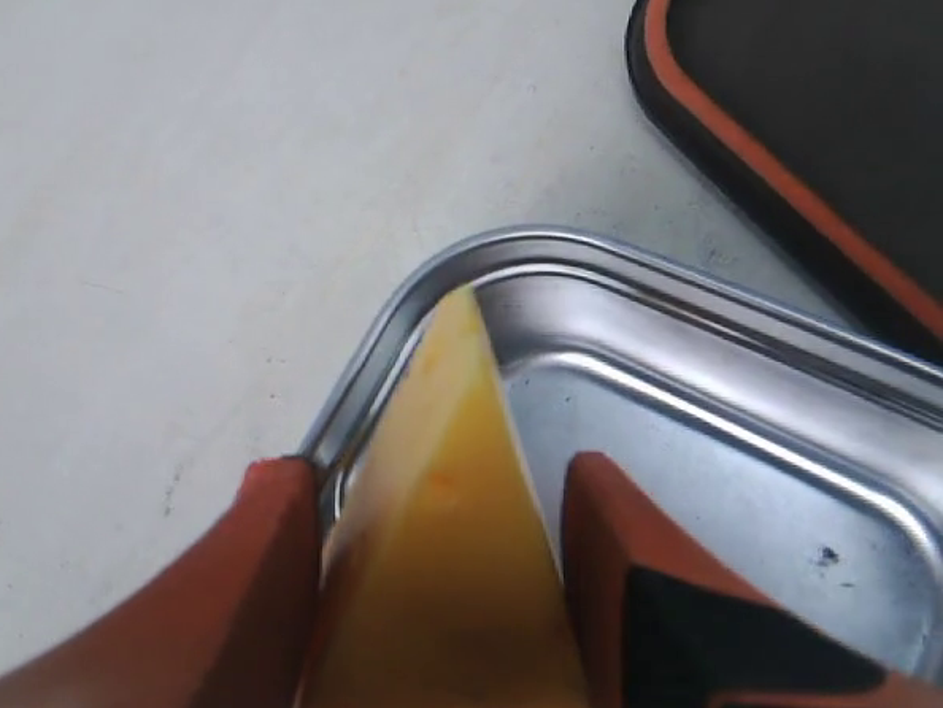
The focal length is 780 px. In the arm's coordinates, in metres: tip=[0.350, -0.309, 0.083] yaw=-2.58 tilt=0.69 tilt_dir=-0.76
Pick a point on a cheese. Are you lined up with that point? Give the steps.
Cheese: at (450, 518)
Where the gripper would land if it went straight down: (508, 531)
Gap right in the picture ≈ 0.006 m, after correcting for the viewing angle (in raw pixels, the point is left of the landing spot)
Gap up in the picture ≈ -0.002 m
Picture right, in the arm's axes = (cos(yaw), sin(yaw)) = (cos(-2.58), sin(-2.58)) = (-0.846, -0.533)
Picture up, in the arm's axes = (-sin(yaw), cos(yaw)) = (0.533, -0.846)
Move = gap right × picture right + gap up × picture up = 0.006 × (-0.846, -0.533) + (-0.002) × (0.533, -0.846) = (-0.006, -0.002) m
Target = tip + move = (0.350, -0.309) + (-0.006, -0.002) = (0.344, -0.311) m
Length of the move = √((-0.006)² + (-0.002)²) = 0.006 m
Lined up (within 0.02 m)? 0.006 < 0.02, so yes
